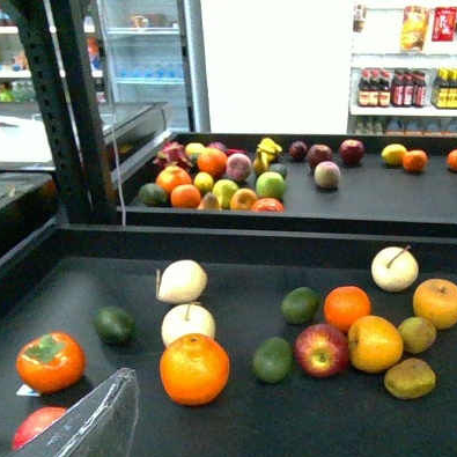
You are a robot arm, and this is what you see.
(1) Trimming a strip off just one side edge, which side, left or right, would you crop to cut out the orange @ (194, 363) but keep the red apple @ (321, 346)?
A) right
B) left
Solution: B
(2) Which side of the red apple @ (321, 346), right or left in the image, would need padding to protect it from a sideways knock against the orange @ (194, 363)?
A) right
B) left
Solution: B
